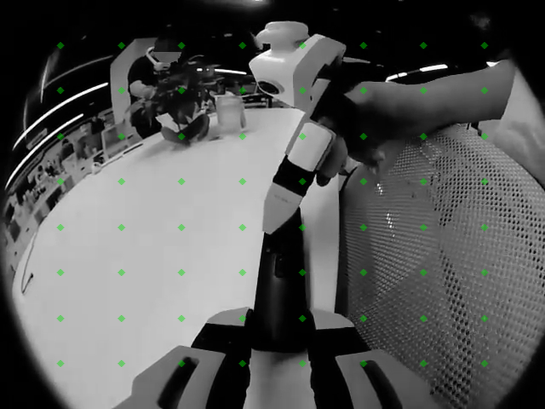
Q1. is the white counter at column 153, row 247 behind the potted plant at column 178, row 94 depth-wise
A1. No

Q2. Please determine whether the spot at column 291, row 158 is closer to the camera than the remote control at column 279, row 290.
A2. No

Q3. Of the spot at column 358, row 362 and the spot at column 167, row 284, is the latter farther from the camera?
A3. Yes

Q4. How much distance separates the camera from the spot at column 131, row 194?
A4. About 10.7 inches

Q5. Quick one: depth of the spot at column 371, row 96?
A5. About 4.4 inches

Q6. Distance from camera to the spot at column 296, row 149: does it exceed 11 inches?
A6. No

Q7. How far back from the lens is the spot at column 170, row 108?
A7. About 17.0 inches

